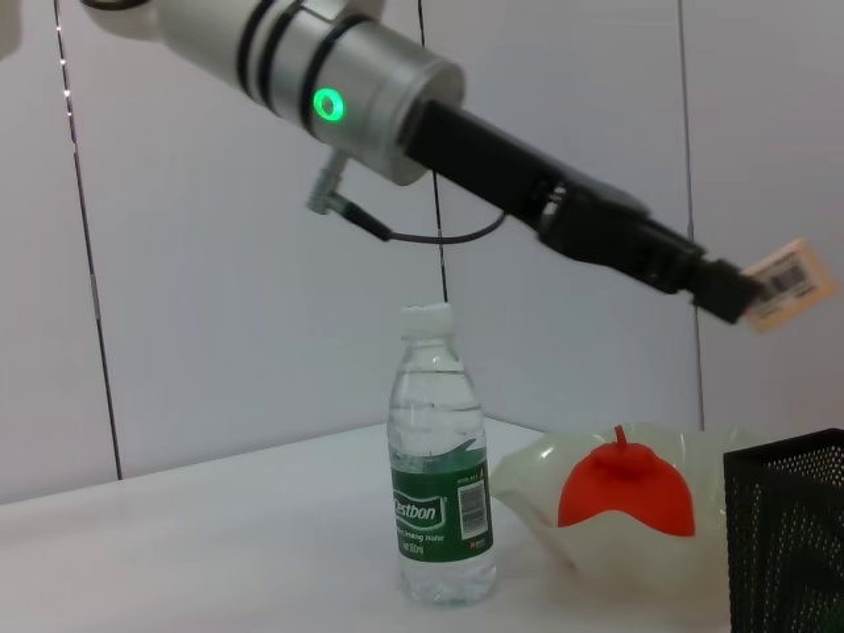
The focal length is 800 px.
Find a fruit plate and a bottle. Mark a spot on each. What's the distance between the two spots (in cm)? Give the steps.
Fruit plate: pixel (613, 550), depth ≈ 44.3 cm
Bottle: pixel (435, 427), depth ≈ 46.4 cm
Offset in the image plane ≈ 11.7 cm
Depth offset = 46.4 − 44.3 = 2.1 cm
Distance = √(offset in the image plane² + depth offset²) = √(11.7² + 2.1²) = 11.9 cm
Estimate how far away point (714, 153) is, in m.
0.61
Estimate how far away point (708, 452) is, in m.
0.59
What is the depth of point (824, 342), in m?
0.56
